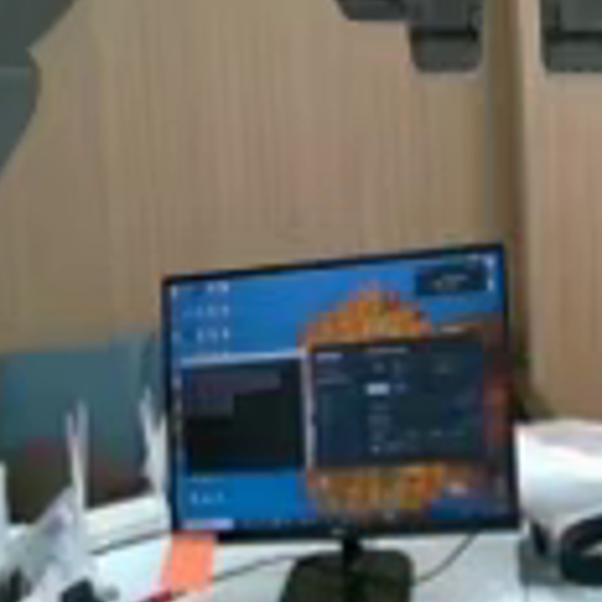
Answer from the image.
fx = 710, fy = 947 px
### What's the distance to the monitor @ 334,391 from the camera position? It may not be in the frame, in which case answer "absent".
The distance between the lens and the monitor @ 334,391 is 1.10 m.

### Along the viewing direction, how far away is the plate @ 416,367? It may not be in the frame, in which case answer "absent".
absent

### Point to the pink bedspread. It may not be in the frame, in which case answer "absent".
absent

### What's the length of the vector from the spot at pixel 153,220 to the spot at pixel 563,350?
The vector from the spot at pixel 153,220 to the spot at pixel 563,350 has a length of 1.59 m.

